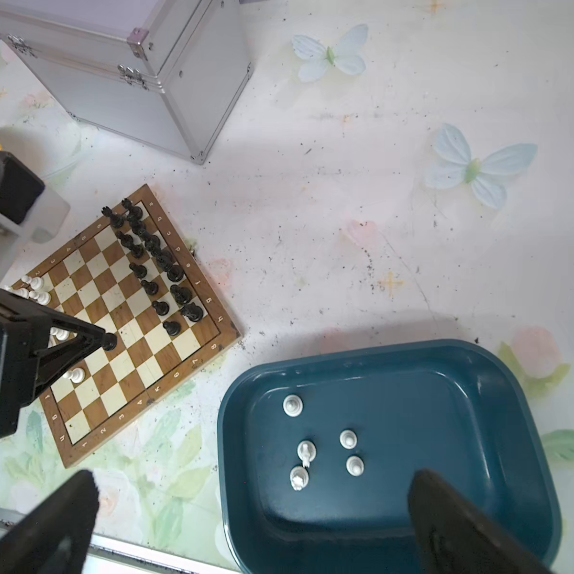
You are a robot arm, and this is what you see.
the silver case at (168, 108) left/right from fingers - 8.9 centimetres to the left
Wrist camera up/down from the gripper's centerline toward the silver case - Up
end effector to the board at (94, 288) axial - 31.1 centimetres
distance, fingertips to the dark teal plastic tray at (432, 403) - 27.9 centimetres
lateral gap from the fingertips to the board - 19.5 centimetres to the left
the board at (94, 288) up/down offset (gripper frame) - 7.9 centimetres down
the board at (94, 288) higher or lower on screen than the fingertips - Higher
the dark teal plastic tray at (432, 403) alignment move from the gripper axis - 17.6 centimetres to the right, then 13.2 centimetres down
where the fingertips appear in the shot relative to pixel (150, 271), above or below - Below
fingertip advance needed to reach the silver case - 34.6 centimetres
